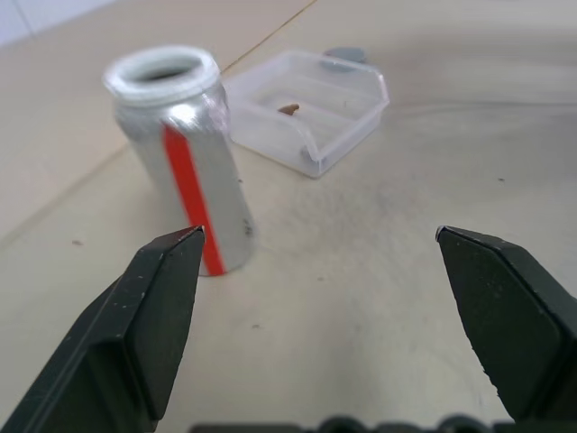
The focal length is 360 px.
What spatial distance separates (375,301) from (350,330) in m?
0.02

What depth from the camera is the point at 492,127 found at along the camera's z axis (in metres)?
0.25

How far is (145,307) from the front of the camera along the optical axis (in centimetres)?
6.3

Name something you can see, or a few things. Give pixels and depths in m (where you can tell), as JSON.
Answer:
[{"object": "jar", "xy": [185, 159], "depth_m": 0.144}, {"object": "box", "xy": [311, 105], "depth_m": 0.286}, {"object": "grey disc", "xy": [343, 55]}]

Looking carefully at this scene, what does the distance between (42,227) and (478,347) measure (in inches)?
9.28

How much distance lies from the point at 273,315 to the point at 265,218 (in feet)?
0.21

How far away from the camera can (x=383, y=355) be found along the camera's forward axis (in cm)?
14.7

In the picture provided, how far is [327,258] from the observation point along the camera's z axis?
0.18 meters

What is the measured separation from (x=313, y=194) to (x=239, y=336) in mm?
99

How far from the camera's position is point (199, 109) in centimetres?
13.8

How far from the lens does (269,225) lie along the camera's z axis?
0.669 feet

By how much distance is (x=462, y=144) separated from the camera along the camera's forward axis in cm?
24.2

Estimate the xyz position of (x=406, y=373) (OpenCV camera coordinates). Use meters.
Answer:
(0.047, 0.062, 0.142)

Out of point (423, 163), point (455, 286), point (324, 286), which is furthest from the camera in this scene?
point (423, 163)

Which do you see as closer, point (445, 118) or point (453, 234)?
point (453, 234)

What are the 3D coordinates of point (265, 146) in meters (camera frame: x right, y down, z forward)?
(-0.016, -0.050, 0.246)

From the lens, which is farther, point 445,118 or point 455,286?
point 445,118

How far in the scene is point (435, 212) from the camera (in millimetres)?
202
